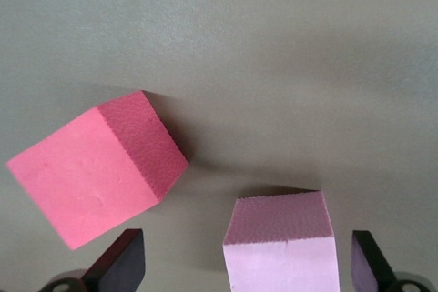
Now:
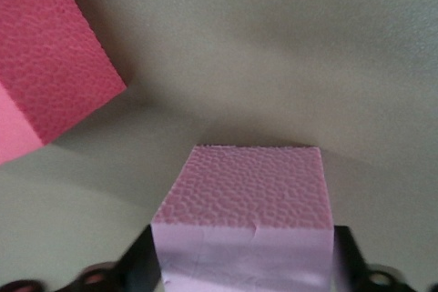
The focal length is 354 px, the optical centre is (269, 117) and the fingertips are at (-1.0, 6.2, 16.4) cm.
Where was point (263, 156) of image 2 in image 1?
[285, 200]
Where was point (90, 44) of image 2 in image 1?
[167, 138]
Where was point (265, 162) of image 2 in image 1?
[287, 203]
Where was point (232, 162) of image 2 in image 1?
[265, 206]
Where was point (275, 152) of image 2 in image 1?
[293, 197]
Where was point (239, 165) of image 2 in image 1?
[270, 207]
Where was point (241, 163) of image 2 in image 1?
[271, 206]
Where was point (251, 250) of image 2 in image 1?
[285, 257]
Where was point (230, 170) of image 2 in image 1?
[265, 210]
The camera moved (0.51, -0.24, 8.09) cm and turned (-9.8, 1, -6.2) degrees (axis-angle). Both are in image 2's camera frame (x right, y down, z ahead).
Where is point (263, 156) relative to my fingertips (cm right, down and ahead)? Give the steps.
Match in image 1: (285, 200)
Lens distortion: small
With the camera's turn undone = (285, 200) rotated by (9.8, -1, 6.2) degrees = (273, 139)
Shift in y = 139 - 156 = -17 px
Pixels from centre = 139 - 117 = 22 px
Depth = (focal length * move down - pixels from centre * move ahead) / shift = (354 * (-0.24) - 22 * 8.09) / (-17) = (-84.96 - 177.98) / (-17) = -262.94 / (-17) = 15.5 cm
Right of the camera = (x - centre x) * depth / focal length = (263 - 269) * 15.5 / 354 = -0.3 cm
Down from the camera = (y - centre y) * depth / focal length = (156 - 117) * 15.5 / 354 = 1.7 cm
From the fingertips = (right, down, depth) - fingertips = (-0.3, 1.7, 15.5) - (-1.0, 6.2, 16.4) = (0.7, -4.5, -0.9) cm
Would closing now pinch that exact spot? no
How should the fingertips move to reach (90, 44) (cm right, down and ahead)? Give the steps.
Match in image 1: (167, 138)
Lens distortion: small
With the camera's turn undone = (167, 138) rotated by (9.8, -1, 6.2) degrees = (161, 66)
Shift in x = 161 - 90 = 71 px
Pixels from centre = 161 - 269 = -108 px
Depth = (focal length * move right - pixels from centre * move ahead) / shift = (354 * 0.51 - (-108) * 8.09) / 71 = (180.54 - (-873.72)) / 71 = 1054.26 / 71 = 14.8 cm
Right of the camera = (x - centre x) * depth / focal length = (90 - 269) * 14.8 / 354 = -7.5 cm
Down from the camera = (y - centre y) * depth / focal length = (44 - 117) * 14.8 / 354 = -3.1 cm
From the fingertips = (right, down, depth) - fingertips = (-7.5, -3.1, 14.8) - (-1.0, 6.2, 16.4) = (-6.5, -9.3, -1.6) cm
Would closing now pinch that exact spot? no
